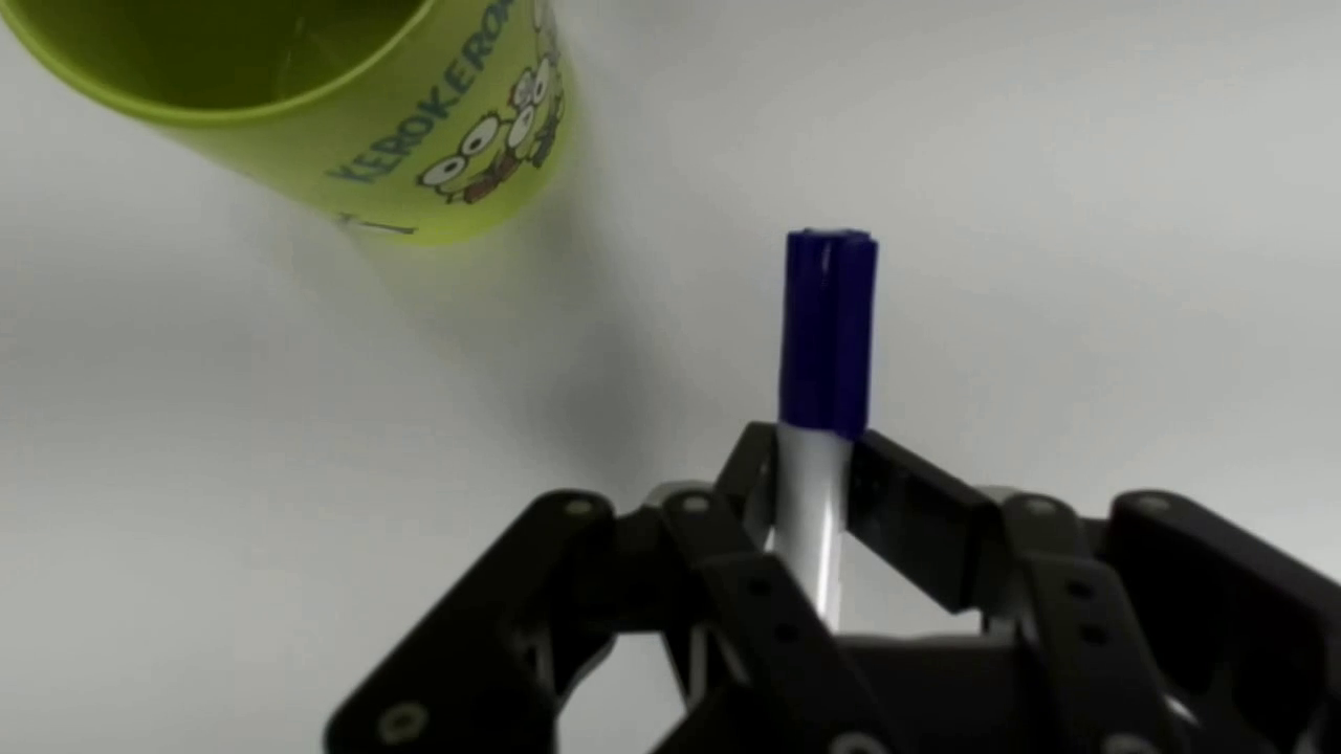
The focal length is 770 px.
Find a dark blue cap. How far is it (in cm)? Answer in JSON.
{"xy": [831, 254], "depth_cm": 14.8}
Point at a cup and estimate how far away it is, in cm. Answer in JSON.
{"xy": [383, 106], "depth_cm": 13.1}
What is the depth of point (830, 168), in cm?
21.3
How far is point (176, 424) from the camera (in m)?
0.216
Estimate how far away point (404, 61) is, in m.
0.125
